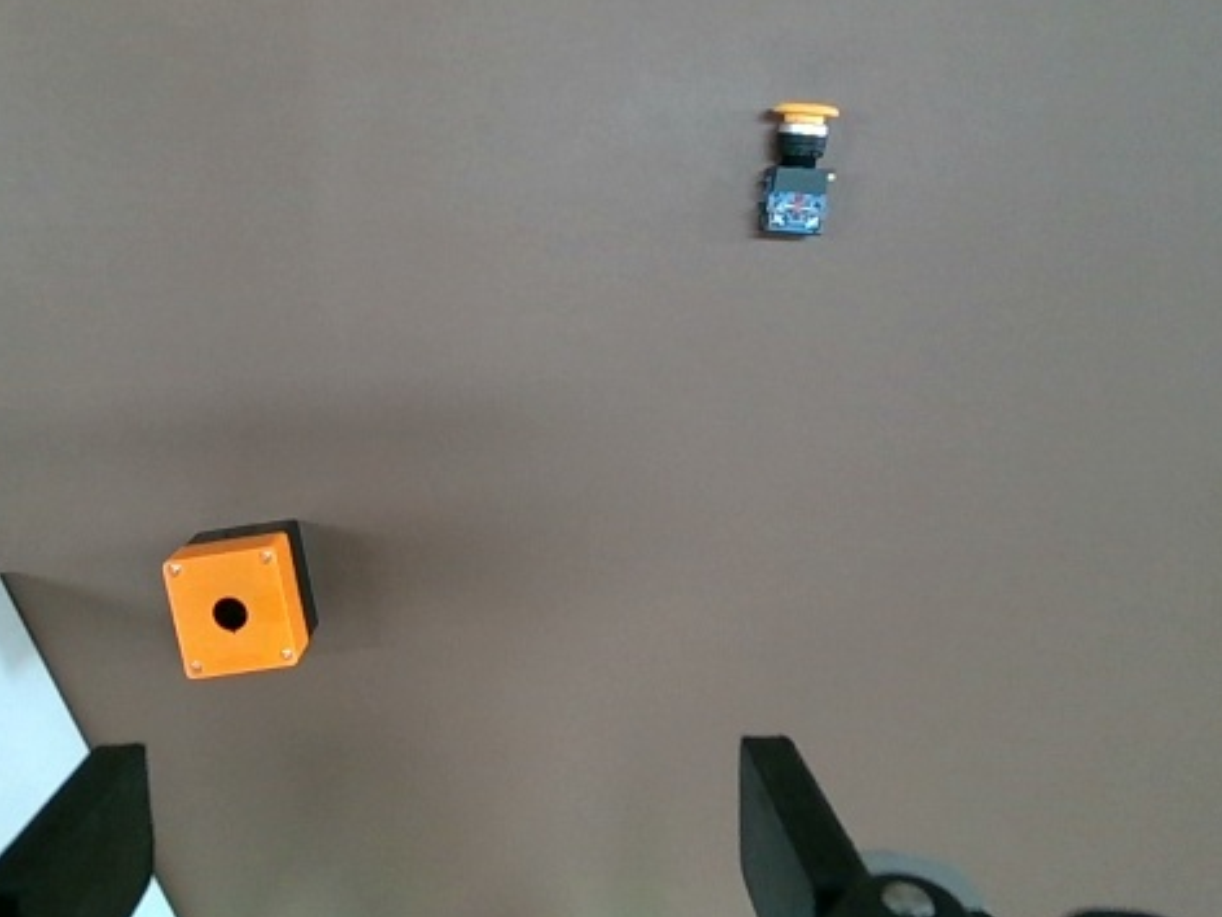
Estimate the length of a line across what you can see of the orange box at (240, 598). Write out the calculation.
Actual span ~ 8.9 cm
Opposite edges: (227, 530), (254, 670)
Span in the image = sqrt((254 - 227)**2 + (670 - 530)**2) = 143 px
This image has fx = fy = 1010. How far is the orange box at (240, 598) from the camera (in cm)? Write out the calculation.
Depth = focal length * actual span / span in the image = 1010 * 8.9 / 143 = 62.9 cm
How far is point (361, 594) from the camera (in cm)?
67.6
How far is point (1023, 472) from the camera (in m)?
0.649
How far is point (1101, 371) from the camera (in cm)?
63.7
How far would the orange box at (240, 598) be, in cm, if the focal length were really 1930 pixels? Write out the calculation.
Depth = focal length * actual span / span in the image = 1930 * 8.9 / 143 = 120.1 cm
